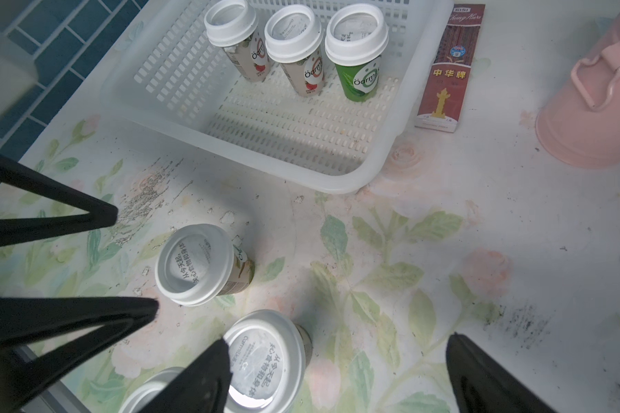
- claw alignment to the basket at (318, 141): Left 2 centimeters, up 3 centimeters
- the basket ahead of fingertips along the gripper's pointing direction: 26 centimeters
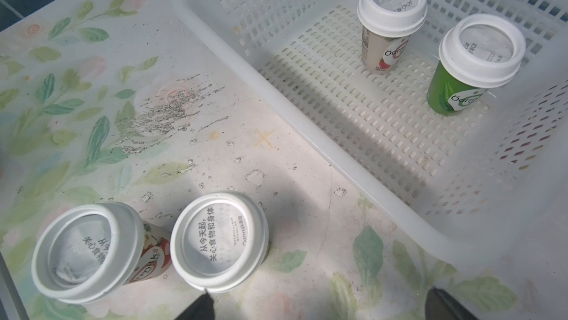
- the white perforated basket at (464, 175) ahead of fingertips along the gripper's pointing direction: 14 centimeters
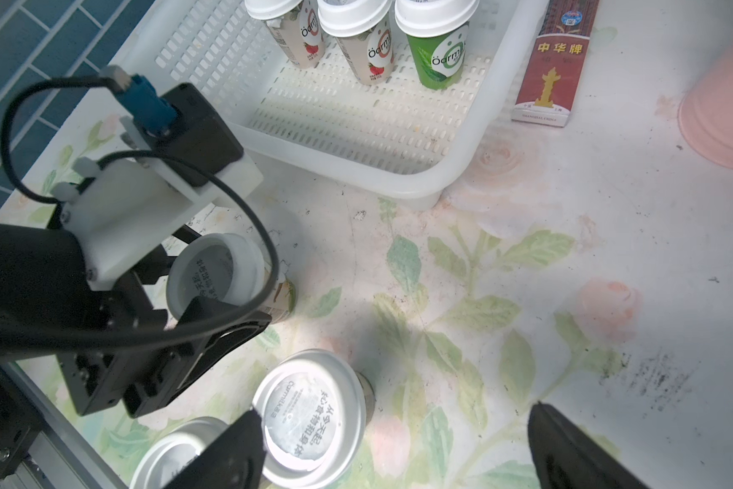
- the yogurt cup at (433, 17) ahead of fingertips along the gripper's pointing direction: 22 centimeters
